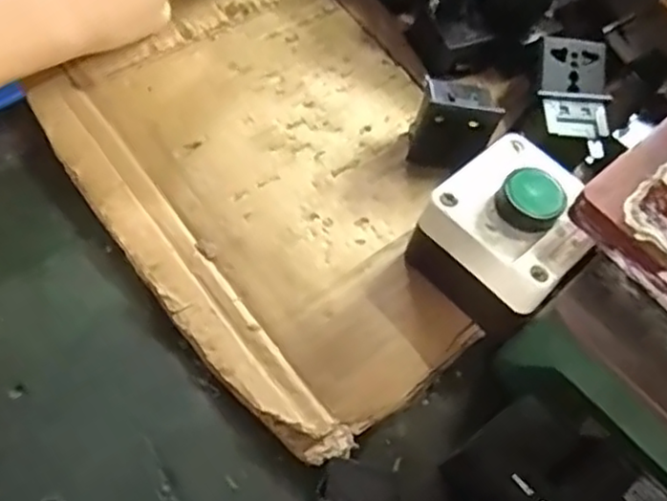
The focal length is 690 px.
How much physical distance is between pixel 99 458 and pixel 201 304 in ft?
0.268

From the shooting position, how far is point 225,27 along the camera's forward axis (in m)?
0.408

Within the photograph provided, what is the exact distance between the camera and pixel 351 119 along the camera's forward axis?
0.396 m

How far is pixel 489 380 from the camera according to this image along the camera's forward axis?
1.108ft

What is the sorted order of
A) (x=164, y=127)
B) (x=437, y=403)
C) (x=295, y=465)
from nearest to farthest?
(x=295, y=465) < (x=437, y=403) < (x=164, y=127)

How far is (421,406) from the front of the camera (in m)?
0.325

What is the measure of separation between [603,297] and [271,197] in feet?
0.545

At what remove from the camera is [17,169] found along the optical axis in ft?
1.132

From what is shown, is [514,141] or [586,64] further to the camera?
[586,64]

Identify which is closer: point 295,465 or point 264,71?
point 295,465

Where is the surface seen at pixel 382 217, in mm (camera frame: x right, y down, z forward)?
(26, -17, 368)

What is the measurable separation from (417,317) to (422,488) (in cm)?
8.1

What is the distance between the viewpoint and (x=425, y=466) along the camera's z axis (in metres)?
0.311

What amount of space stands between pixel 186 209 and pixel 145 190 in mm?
22

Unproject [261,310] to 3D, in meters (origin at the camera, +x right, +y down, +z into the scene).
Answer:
(-0.035, 0.029, 0.328)

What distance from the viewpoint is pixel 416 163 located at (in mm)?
387

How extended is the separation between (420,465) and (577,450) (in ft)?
0.220

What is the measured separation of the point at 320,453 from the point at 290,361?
4.5cm

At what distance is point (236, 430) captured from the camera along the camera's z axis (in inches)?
11.95

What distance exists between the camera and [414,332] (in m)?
0.335

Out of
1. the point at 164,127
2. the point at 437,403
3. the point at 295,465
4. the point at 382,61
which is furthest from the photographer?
the point at 382,61

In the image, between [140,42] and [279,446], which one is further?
[140,42]

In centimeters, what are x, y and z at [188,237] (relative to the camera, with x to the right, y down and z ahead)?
(-7.2, -0.6, 33.9)
